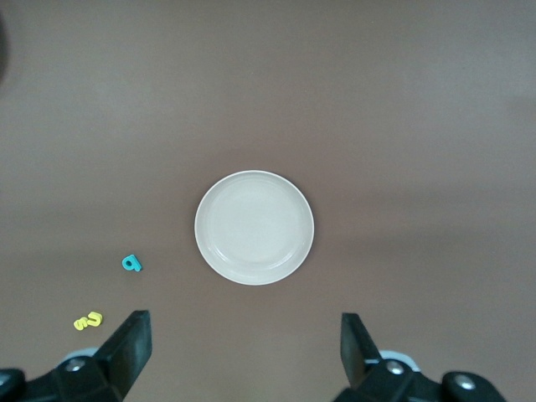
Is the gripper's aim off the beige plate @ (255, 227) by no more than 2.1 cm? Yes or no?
no
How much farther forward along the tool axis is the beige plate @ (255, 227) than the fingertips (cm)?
39
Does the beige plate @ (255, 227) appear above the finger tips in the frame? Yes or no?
yes
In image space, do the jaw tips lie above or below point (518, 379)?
above
